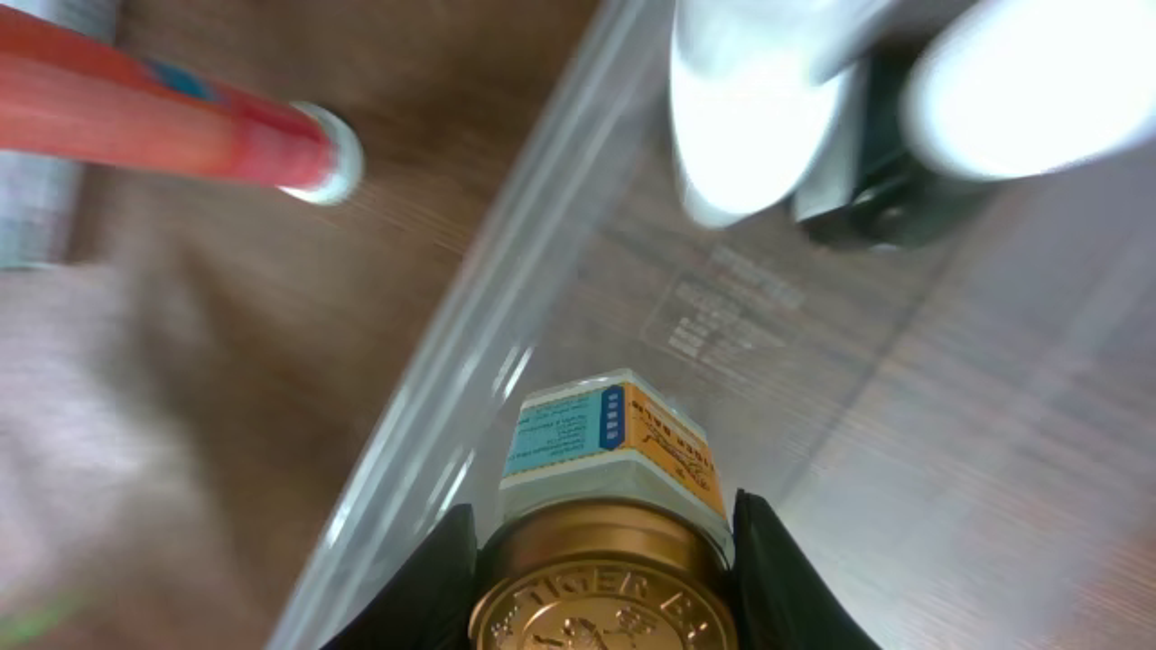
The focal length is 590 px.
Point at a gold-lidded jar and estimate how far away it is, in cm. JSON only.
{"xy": [604, 569], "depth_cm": 7.4}
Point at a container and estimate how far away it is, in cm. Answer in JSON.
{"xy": [913, 387], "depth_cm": 20.5}
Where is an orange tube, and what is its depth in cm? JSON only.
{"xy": [98, 107], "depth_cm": 12.7}
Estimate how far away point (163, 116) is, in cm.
14.2
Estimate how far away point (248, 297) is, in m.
0.237
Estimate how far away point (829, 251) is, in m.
0.203
